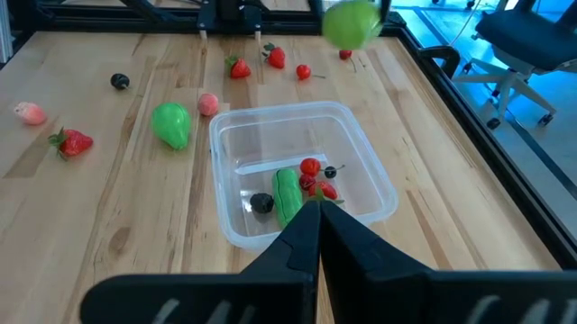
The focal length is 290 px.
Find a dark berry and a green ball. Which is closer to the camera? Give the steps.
Dark berry: at (261, 199), depth ≈ 32.7 cm
Green ball: at (352, 19), depth ≈ 24.5 cm
Comparison: 24.5 < 32.7
Answer: green ball
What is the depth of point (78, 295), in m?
0.266
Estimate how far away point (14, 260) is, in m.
0.280
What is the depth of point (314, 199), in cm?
34.8
